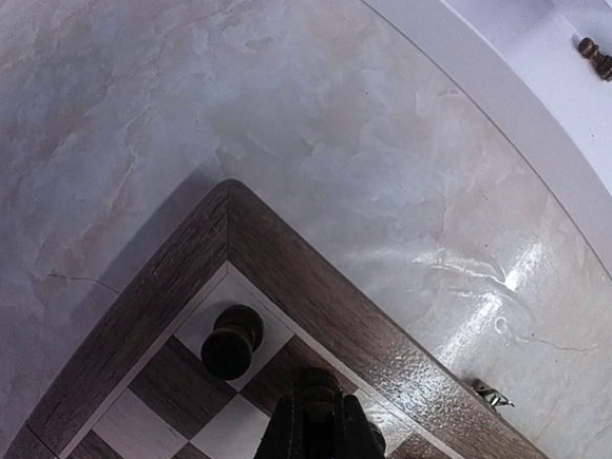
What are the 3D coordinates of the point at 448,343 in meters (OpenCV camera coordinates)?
(0.063, 0.050, 0.150)

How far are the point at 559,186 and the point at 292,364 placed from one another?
142 millimetres

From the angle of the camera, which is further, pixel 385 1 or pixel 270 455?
pixel 385 1

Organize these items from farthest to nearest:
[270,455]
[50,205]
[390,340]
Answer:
[50,205], [390,340], [270,455]

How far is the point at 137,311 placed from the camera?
0.396ft

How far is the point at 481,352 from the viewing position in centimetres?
15.1

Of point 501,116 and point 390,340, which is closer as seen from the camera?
point 390,340

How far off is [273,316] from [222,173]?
62mm

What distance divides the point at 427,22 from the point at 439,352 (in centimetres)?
14.2

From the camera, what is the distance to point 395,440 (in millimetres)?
124

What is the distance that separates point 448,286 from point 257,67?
126mm

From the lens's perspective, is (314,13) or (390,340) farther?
(314,13)

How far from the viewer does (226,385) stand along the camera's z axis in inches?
4.78

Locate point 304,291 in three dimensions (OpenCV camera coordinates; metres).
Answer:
(-0.001, 0.021, 0.124)

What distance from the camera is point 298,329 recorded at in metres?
0.123

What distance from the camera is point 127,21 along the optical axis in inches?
5.87

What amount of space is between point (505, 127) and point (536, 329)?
98 mm

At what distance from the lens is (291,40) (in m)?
0.152

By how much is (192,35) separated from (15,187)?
0.114 meters

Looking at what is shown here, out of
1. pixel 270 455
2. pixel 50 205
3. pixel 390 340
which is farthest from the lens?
pixel 50 205

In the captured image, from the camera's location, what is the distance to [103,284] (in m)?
0.145

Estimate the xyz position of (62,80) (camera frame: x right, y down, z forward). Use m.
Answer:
(-0.120, -0.073, 0.147)

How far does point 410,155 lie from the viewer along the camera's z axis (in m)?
0.152
